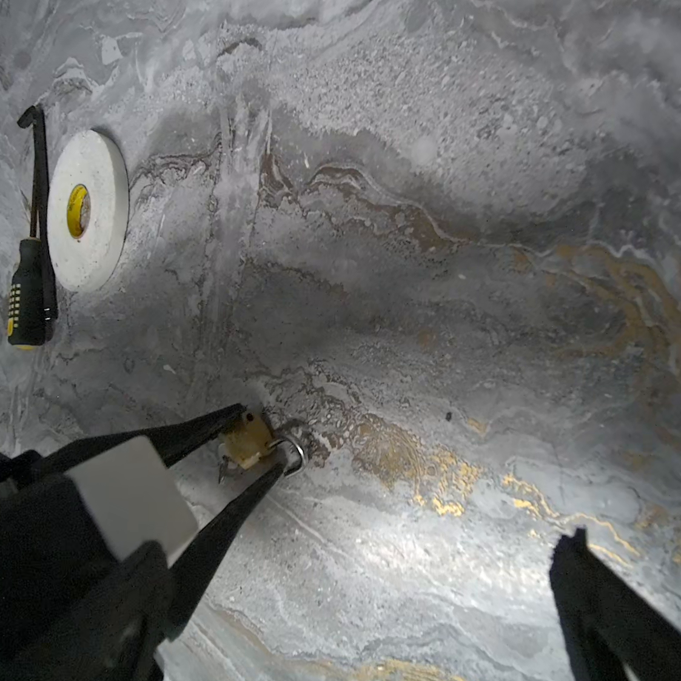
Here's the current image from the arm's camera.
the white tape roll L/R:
left
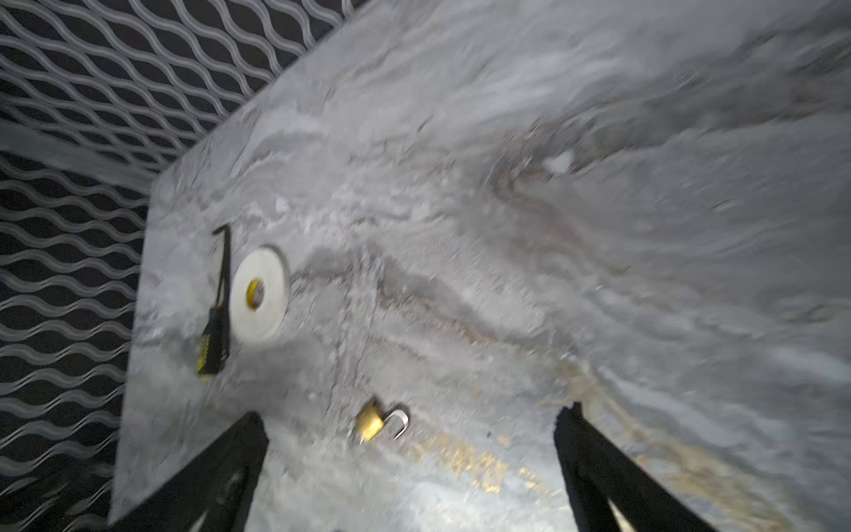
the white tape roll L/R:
left
